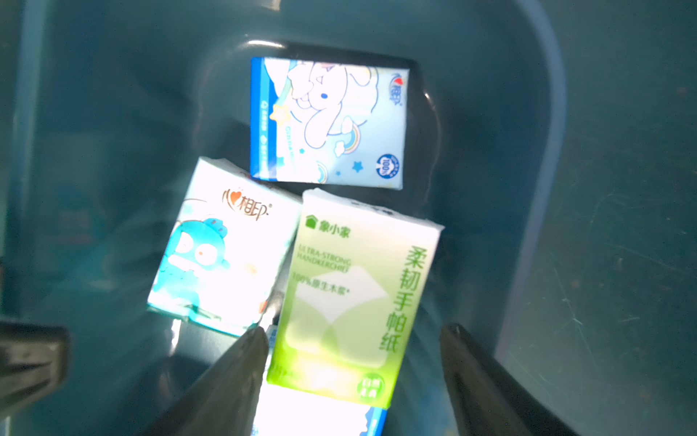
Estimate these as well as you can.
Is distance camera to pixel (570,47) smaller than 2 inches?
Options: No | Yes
No
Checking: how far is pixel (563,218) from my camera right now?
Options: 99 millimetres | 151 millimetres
151 millimetres
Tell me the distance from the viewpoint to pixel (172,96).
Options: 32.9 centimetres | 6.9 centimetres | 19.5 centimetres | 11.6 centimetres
11.6 centimetres
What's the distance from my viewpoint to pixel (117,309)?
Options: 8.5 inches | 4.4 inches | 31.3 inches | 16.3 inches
4.4 inches
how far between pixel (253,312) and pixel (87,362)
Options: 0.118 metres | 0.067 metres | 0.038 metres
0.067 metres
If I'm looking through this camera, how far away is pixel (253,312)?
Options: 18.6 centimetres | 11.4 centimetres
11.4 centimetres
